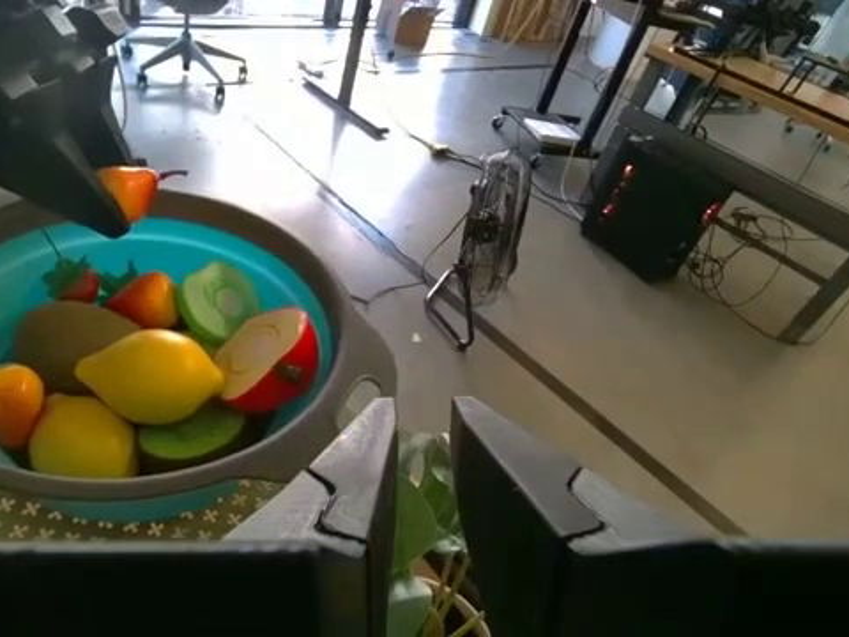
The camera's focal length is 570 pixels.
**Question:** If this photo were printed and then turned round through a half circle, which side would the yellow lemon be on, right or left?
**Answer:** right

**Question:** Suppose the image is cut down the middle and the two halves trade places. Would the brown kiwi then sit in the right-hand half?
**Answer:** yes

